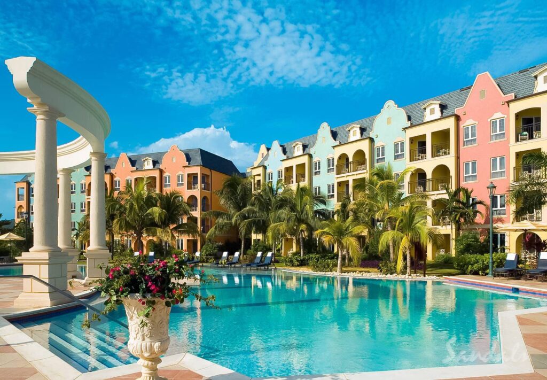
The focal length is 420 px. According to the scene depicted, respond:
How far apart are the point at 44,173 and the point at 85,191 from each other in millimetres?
46162

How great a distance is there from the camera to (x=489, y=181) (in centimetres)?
2750

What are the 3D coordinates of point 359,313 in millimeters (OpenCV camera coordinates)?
(2451, 3506, 11961)

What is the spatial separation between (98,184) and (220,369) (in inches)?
505

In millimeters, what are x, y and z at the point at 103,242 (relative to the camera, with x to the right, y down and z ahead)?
(-6799, 2120, 16875)

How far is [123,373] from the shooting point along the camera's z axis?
5.52 m

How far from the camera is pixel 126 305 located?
4.66 meters

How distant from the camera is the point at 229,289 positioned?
58.4 feet

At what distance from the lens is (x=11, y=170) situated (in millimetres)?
21109

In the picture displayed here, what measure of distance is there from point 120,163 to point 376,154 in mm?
32577

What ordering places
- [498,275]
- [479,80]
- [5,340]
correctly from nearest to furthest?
[5,340]
[498,275]
[479,80]

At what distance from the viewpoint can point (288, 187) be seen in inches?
1401

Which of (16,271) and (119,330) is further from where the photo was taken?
(16,271)

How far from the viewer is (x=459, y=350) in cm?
797

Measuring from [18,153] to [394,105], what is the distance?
86.3 feet

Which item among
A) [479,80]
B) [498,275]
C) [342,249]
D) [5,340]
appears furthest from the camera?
[479,80]

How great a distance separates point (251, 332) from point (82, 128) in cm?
911

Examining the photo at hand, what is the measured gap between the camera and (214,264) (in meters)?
33.2

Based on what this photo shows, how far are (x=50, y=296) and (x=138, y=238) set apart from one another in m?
24.2

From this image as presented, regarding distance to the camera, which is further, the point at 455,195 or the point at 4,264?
the point at 4,264

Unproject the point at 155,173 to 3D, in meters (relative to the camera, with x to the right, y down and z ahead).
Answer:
(-13.67, -1.91, 48.62)

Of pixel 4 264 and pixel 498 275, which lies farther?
pixel 4 264

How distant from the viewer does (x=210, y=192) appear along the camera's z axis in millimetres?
47906
